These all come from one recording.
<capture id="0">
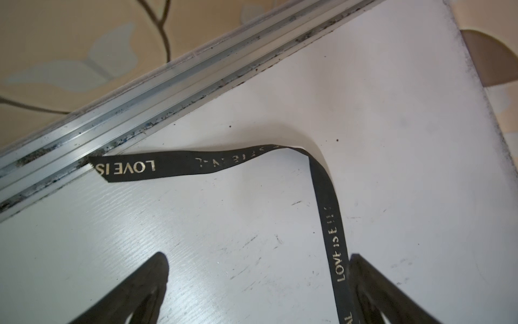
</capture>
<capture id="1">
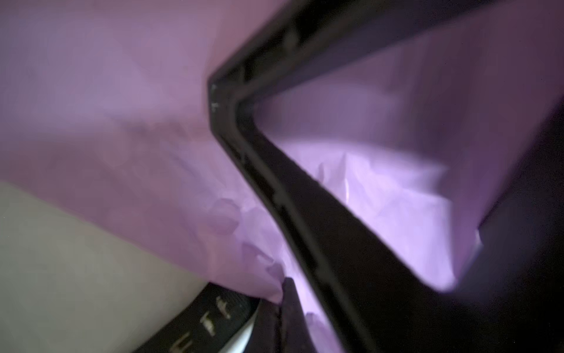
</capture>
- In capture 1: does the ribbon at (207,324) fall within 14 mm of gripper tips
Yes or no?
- No.
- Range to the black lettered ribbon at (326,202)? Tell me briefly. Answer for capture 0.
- Close to 224 mm.
